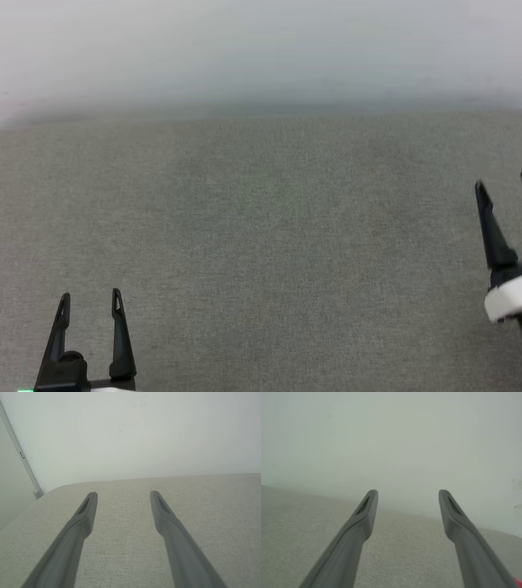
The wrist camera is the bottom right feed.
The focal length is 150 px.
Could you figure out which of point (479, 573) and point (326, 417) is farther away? I think point (326, 417).
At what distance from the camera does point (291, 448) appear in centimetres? Roughly 70.0 centimeters.
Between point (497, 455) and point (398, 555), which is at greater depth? Farther: point (497, 455)
